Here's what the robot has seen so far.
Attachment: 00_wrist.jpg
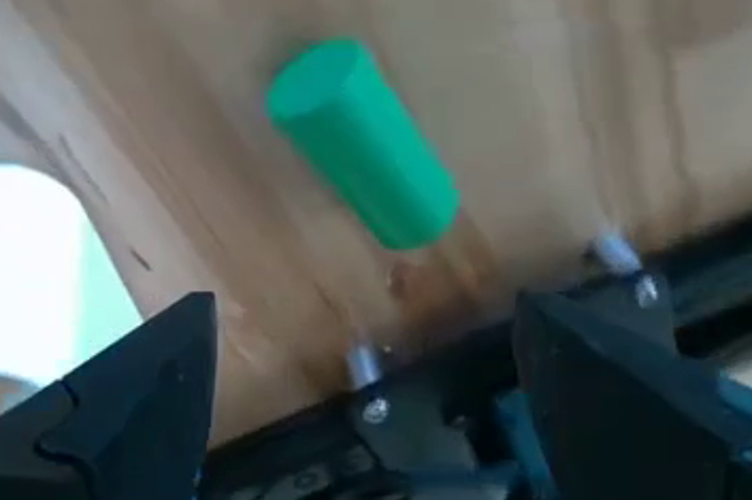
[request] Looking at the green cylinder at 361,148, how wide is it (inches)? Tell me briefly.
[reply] Probably around 1.2 inches.
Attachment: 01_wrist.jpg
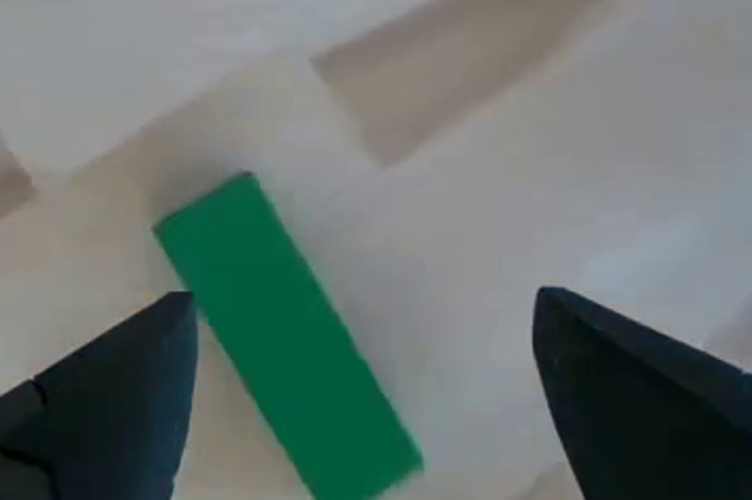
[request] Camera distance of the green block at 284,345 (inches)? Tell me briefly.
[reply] 5.9 inches or so.
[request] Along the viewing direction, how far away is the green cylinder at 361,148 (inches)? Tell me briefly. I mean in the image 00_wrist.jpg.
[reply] About 7.4 inches from the camera.
